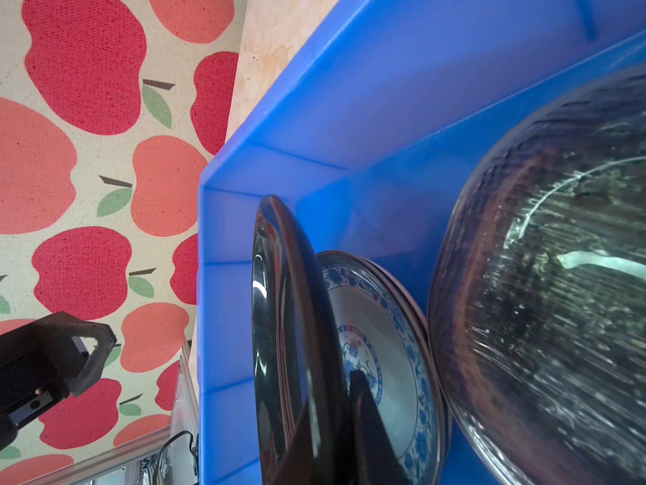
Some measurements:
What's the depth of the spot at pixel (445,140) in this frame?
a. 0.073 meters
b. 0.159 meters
b.
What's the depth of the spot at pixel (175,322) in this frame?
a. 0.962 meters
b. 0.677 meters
b.
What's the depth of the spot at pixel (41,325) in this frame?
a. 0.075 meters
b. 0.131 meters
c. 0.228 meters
c.
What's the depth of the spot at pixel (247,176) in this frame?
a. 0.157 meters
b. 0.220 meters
b.
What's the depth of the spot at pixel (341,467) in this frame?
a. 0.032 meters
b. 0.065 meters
b.
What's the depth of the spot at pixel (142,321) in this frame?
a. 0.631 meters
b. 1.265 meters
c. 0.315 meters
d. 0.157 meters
a.
